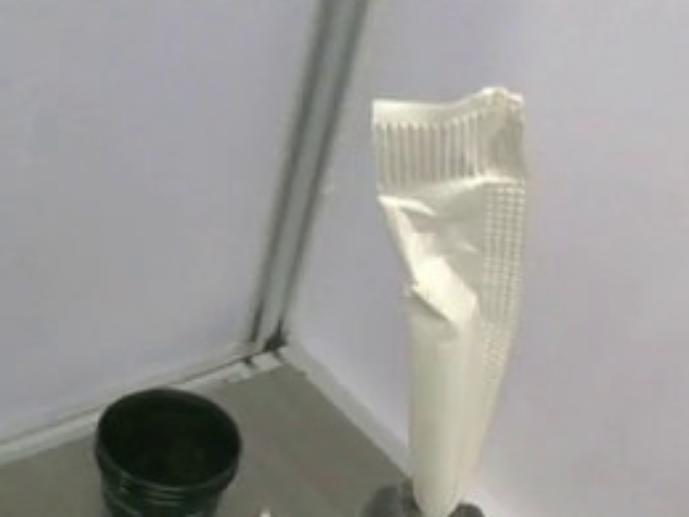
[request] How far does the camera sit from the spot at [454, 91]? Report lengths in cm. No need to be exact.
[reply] About 75 cm.
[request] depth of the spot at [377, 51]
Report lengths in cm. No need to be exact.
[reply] About 80 cm.
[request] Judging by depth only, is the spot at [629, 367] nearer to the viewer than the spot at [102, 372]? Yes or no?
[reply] Yes.
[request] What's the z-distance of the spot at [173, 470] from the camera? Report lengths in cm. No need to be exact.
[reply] About 70 cm.
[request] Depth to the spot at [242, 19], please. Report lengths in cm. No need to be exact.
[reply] About 76 cm.
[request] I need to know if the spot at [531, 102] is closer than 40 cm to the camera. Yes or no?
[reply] No.
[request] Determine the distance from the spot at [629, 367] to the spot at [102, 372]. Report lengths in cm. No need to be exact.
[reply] About 42 cm.
